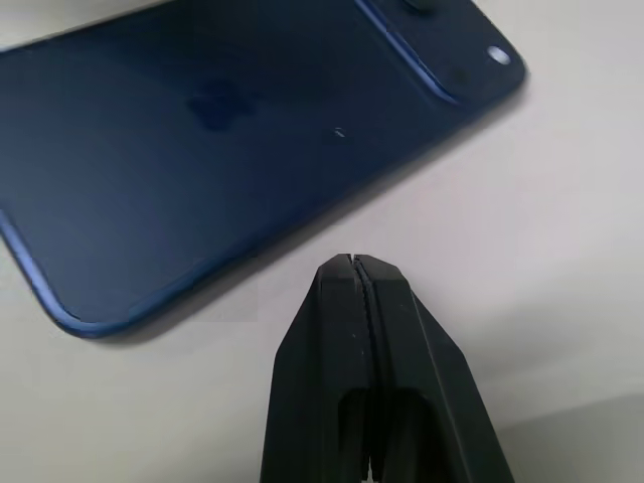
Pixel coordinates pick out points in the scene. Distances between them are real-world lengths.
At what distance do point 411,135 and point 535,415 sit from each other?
0.273ft

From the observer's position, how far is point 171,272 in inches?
3.58

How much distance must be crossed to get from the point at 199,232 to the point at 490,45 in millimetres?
120

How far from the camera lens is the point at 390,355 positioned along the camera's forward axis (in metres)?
0.061

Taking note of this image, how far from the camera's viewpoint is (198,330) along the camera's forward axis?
3.58 inches

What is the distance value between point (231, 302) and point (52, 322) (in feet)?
0.126

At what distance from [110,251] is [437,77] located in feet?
0.366

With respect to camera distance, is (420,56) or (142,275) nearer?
(142,275)

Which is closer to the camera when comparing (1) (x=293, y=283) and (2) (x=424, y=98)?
(1) (x=293, y=283)

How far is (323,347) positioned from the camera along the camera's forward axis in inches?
2.44

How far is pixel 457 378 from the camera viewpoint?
2.39 inches

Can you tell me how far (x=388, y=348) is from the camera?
0.062 meters

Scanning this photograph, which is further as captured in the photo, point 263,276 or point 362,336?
point 263,276

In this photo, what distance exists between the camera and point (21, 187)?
0.093 metres

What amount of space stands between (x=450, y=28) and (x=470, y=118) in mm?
36

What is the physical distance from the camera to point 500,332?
0.104 metres

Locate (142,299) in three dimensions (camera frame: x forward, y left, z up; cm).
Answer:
(8.8, 3.9, -1.3)

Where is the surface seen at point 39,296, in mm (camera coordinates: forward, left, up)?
(84, 59, -12)

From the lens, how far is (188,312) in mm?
92

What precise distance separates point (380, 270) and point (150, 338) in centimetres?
5.3

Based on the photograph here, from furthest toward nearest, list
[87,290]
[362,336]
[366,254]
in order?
[366,254], [87,290], [362,336]

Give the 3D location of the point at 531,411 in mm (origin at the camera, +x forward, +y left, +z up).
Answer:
(97, -53, -42)

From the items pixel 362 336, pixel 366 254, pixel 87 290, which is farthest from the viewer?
pixel 366 254
